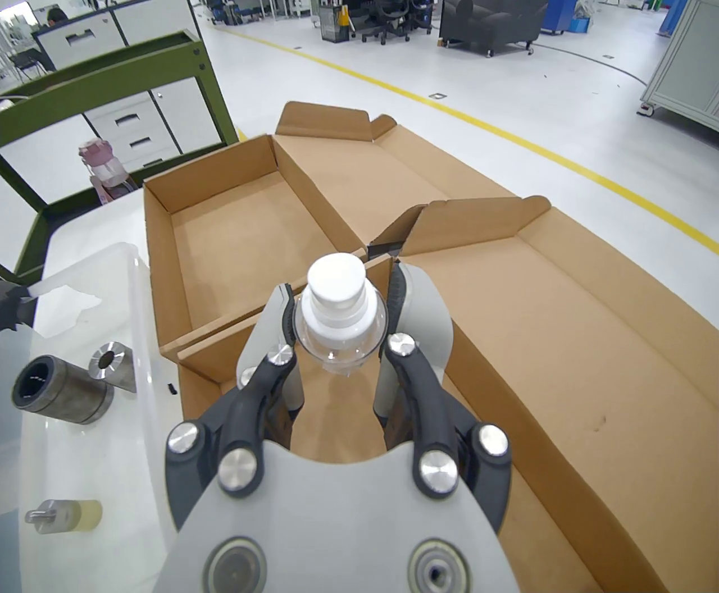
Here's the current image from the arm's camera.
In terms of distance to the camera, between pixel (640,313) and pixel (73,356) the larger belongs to pixel (73,356).
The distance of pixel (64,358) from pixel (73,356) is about 1.3 centimetres.
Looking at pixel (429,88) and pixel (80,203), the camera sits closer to pixel (80,203).
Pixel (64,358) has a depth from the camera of 31.1 centimetres.
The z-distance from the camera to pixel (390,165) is 44.9 centimetres.
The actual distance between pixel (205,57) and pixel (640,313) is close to 80.9 centimetres.
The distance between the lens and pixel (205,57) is 50.6 centimetres.
